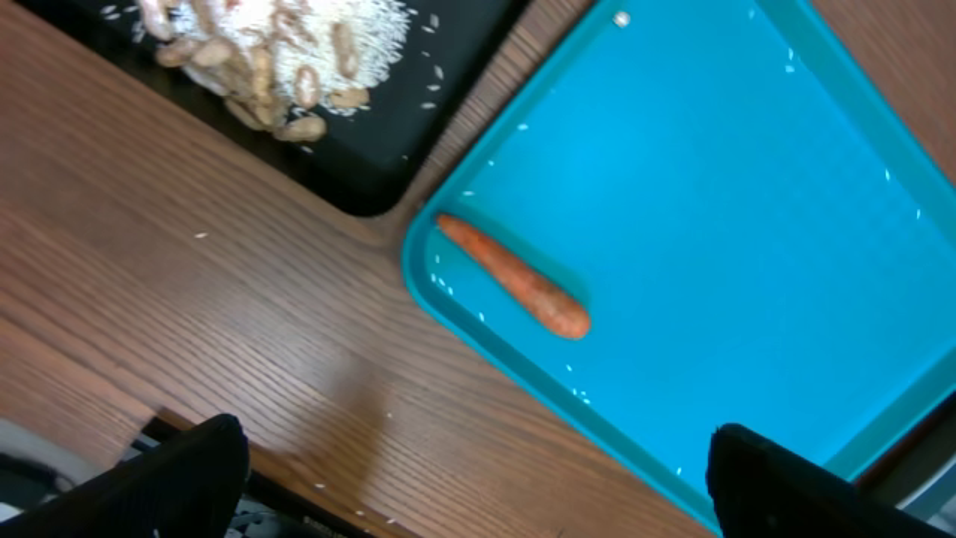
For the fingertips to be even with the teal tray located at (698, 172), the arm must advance 25.5 centimeters.
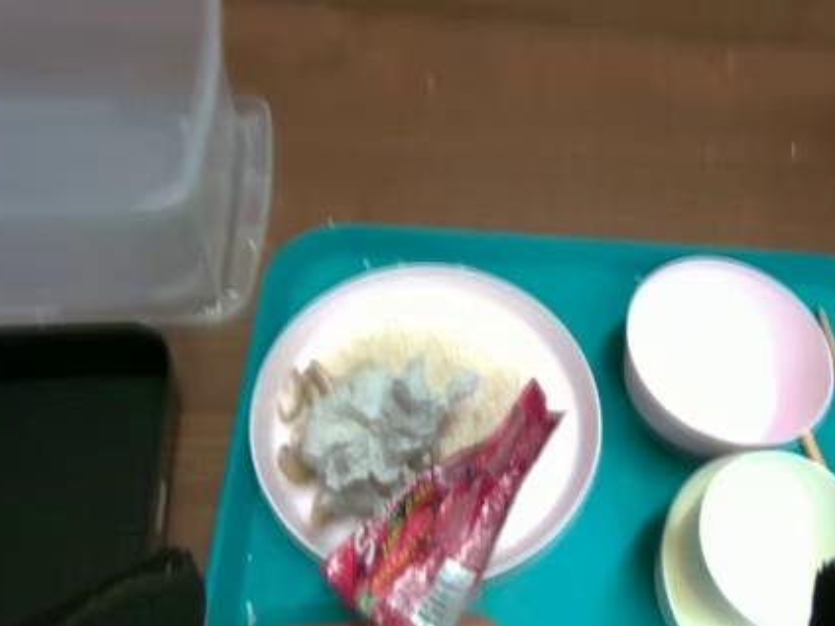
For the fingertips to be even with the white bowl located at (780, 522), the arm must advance 13.8 centimeters.
